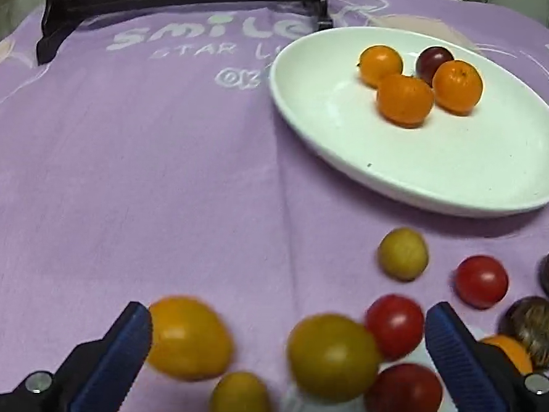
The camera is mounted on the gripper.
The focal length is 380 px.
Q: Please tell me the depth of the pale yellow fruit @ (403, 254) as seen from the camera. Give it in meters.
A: ~0.184 meters
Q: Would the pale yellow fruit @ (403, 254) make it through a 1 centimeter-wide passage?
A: no
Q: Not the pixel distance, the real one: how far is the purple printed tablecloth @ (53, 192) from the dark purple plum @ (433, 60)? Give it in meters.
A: ~0.333 meters
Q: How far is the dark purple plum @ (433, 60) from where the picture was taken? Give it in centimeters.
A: ~31.6 centimeters
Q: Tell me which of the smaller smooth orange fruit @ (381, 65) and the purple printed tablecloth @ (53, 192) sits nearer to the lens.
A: the purple printed tablecloth
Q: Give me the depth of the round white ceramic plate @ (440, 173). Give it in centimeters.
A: ~25.1 centimeters
